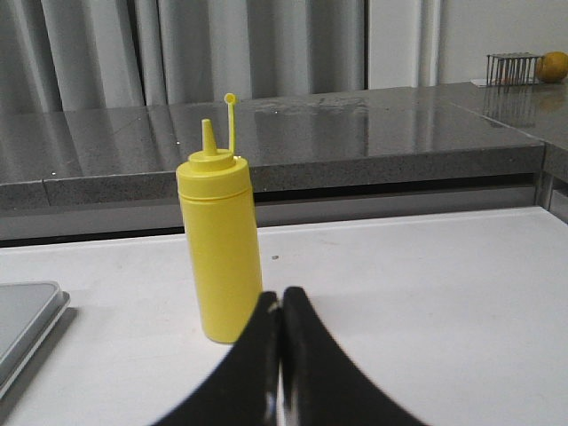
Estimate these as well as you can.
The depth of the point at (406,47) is 1060 millimetres.
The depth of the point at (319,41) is 1126 millimetres.
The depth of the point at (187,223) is 361 millimetres.
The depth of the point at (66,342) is 413 millimetres.
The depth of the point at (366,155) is 577 millimetres.
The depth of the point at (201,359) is 373 millimetres.
